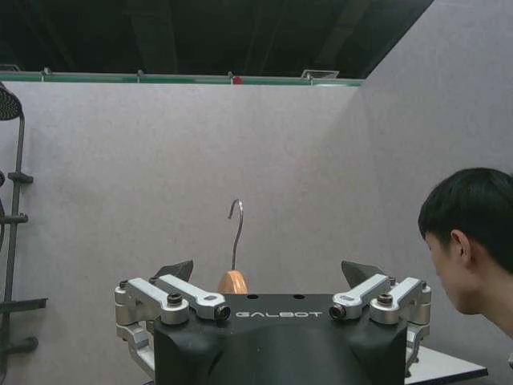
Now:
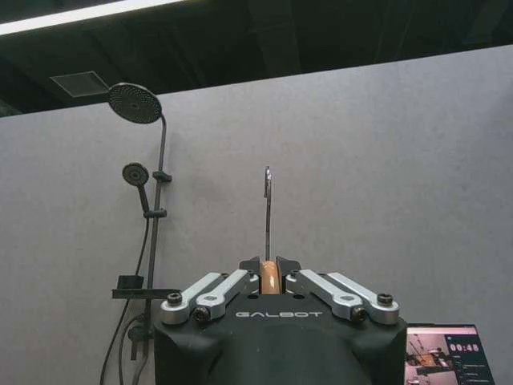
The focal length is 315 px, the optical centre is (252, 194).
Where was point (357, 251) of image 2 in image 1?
[221, 249]
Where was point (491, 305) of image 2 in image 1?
[315, 284]
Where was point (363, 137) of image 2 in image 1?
[229, 149]
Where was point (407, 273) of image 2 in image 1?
[260, 265]
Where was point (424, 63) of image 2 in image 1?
[280, 91]
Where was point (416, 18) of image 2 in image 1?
[281, 32]
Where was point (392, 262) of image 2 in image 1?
[249, 257]
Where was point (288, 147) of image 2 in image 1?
[163, 154]
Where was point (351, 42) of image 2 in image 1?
[226, 41]
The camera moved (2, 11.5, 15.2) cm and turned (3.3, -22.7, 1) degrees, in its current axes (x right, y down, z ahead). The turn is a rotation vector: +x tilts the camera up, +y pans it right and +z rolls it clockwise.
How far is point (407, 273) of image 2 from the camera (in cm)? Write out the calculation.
In image 1: (260, 265)
Lens distortion: small
With the camera's turn undone = (260, 265) rotated by (-3.3, 22.7, -1) degrees = (396, 291)
Shift in y = 291 − 273 = 18 px
Pixels from centre = 291 − 194 = 97 px
Depth = (focal length × move down − pixels from centre × move ahead) / shift = (315 × 11.5 − 97 × 15.2) / 18 = (3622.5 − 1474.4) / 18 = 2148.1 / 18 = 119.3 cm
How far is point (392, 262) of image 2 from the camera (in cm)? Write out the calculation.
In image 1: (249, 257)
Lens distortion: small
With the camera's turn undone = (249, 257) rotated by (-3.3, 22.7, -1) degrees = (383, 281)
Shift in y = 281 − 262 = 19 px
Pixels from centre = 281 − 194 = 87 px
Depth = (focal length × move down − pixels from centre × move ahead) / shift = (315 × 11.5 − 87 × 15.2) / 19 = (3622.5 − 1322.4) / 19 = 2300.1 / 19 = 121.1 cm
